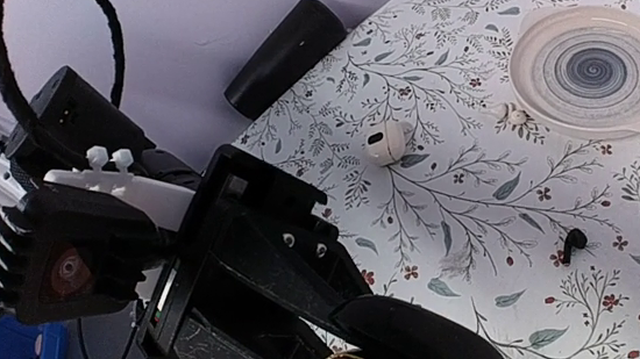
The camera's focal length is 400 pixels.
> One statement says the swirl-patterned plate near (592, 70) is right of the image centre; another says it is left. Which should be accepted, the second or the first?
the first
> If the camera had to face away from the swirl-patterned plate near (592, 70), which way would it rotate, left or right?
left
